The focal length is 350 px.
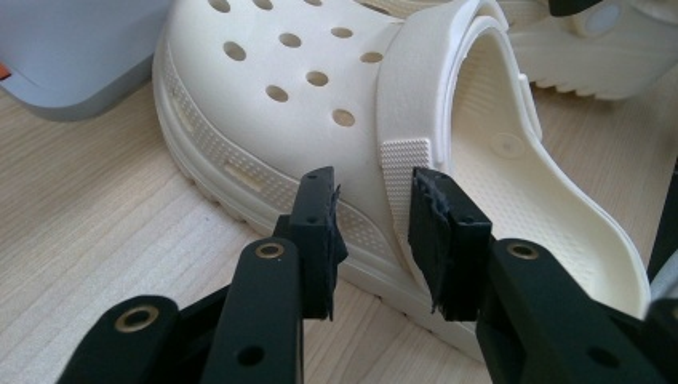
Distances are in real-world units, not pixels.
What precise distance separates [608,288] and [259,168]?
6.61 inches

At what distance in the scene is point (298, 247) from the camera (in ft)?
0.249

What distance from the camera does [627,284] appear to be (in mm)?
158

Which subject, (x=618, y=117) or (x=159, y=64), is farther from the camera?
(x=618, y=117)

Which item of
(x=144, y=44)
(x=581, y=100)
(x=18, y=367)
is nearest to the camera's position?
(x=18, y=367)

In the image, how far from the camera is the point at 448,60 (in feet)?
0.311

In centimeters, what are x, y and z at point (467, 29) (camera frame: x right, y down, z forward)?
(3.7, -4.7, 10.0)

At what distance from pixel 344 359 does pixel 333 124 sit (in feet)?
0.355

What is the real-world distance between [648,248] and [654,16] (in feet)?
0.484

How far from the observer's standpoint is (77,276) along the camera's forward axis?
5.74 inches

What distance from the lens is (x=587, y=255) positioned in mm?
164

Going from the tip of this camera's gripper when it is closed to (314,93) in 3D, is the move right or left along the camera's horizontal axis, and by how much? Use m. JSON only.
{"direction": "left", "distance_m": 0.019}

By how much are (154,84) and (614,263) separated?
9.07 inches

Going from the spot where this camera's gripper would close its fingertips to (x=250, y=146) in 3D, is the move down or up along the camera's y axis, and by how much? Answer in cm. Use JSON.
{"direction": "up", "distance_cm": 2.4}

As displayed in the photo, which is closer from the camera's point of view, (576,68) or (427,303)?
(427,303)

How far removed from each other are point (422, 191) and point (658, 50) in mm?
243

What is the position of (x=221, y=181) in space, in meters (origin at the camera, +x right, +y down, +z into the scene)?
(-0.052, -0.005, 0.154)

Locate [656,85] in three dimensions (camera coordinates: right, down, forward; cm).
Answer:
(28.1, -9.5, 30.6)

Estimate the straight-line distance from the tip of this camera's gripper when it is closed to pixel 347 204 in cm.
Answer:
1.3

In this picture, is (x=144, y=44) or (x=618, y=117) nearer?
(x=144, y=44)

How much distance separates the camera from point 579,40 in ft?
0.750

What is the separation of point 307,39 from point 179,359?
0.129 meters

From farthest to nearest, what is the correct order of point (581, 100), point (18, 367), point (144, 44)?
point (581, 100) → point (144, 44) → point (18, 367)

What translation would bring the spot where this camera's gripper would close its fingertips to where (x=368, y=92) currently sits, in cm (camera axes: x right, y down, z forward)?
(0.1, -4.4, 1.2)

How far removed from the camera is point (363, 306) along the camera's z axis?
0.171 m

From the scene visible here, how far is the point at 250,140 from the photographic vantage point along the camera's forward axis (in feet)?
0.417

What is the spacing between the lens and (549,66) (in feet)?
0.804
